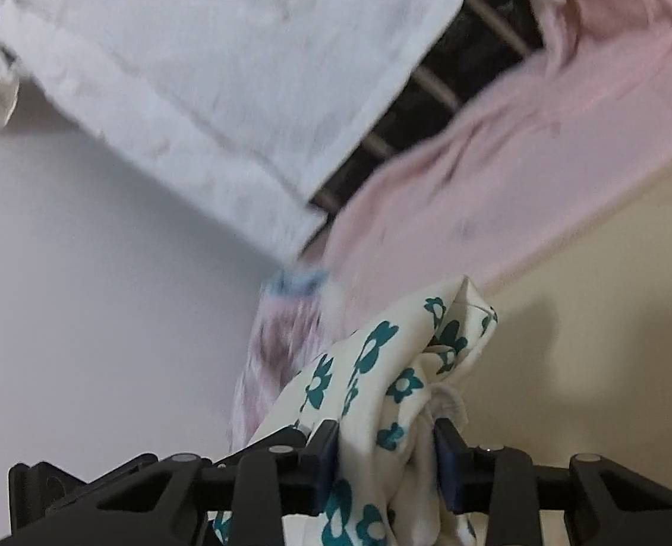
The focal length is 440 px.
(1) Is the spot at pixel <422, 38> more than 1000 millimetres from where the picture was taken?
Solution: no
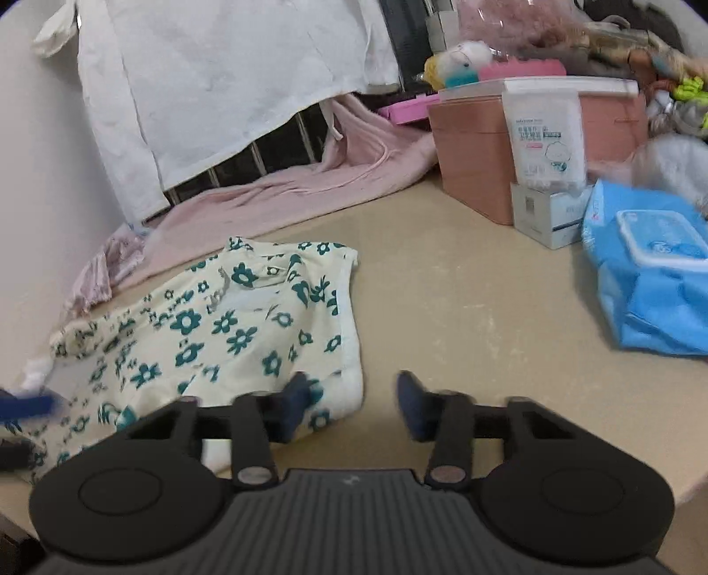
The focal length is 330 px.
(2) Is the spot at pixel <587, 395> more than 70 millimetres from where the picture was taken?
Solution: yes
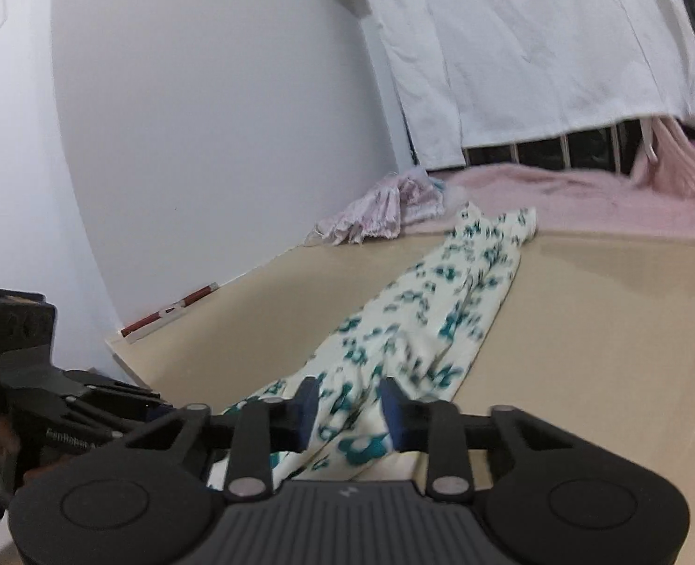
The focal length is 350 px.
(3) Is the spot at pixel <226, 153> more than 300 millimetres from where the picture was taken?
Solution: yes
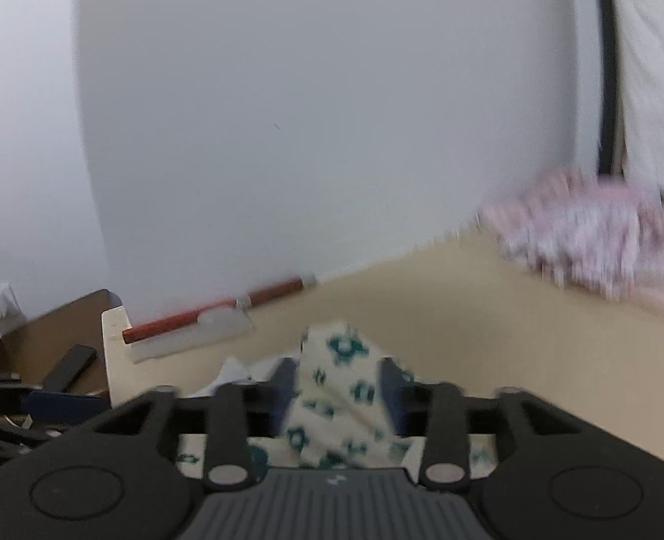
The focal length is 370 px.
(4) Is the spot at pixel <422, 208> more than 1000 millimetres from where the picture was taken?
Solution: no
